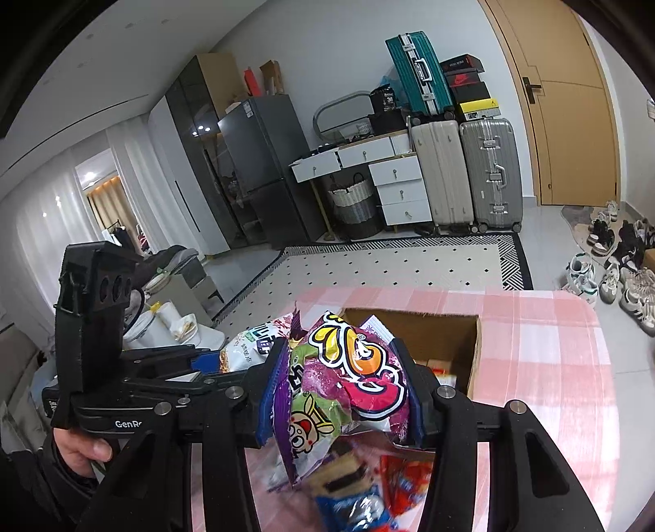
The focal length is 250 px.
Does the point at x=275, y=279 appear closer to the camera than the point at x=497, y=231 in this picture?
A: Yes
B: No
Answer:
B
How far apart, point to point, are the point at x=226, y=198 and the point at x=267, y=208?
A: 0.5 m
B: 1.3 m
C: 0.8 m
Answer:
C
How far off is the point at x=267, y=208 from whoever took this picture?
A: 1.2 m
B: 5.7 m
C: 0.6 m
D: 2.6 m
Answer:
D
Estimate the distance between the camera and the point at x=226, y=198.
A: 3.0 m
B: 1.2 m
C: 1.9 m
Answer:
A
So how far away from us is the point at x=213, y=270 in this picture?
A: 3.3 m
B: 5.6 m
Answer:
A
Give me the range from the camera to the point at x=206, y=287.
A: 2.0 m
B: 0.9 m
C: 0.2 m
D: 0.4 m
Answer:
A
